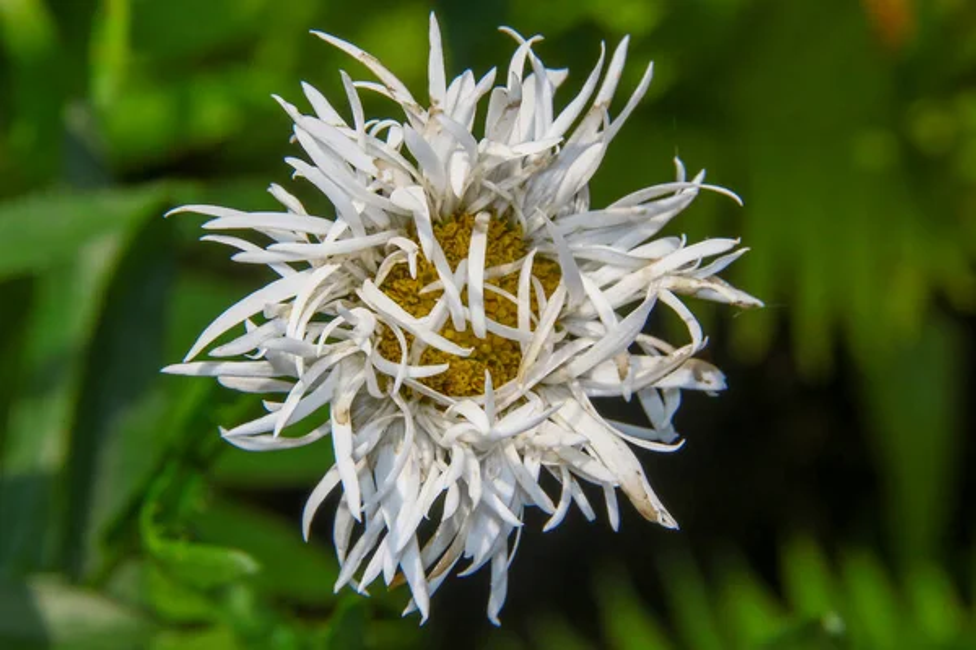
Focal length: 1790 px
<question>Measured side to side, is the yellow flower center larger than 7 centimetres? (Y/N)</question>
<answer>N</answer>
